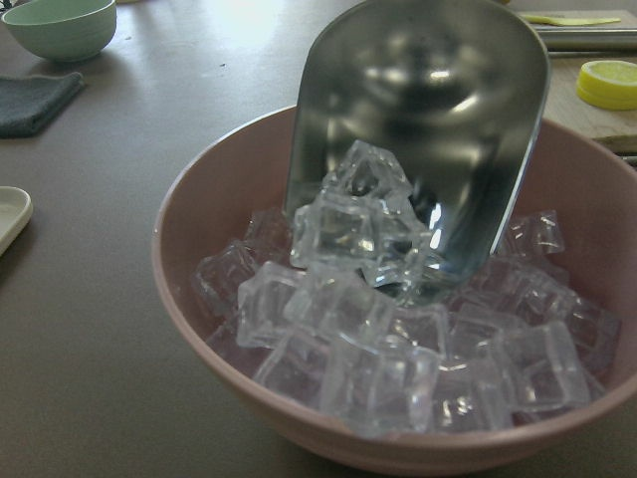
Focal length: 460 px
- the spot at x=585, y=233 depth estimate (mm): 210
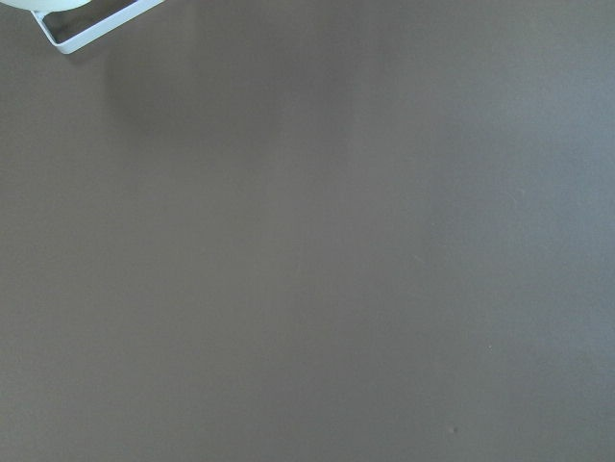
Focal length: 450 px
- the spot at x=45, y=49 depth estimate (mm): 314
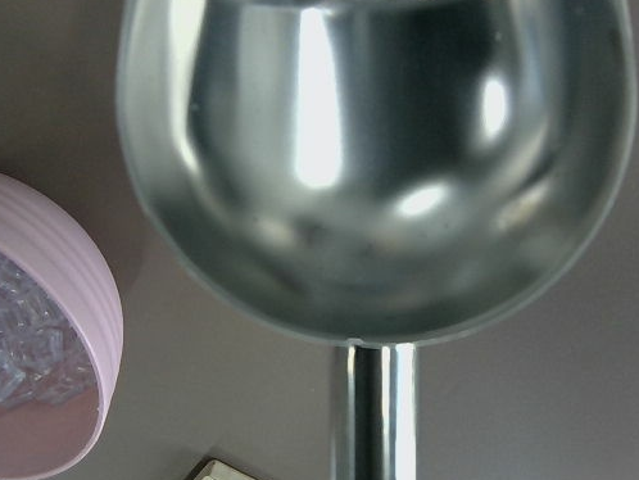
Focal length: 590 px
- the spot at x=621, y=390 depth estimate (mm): 374
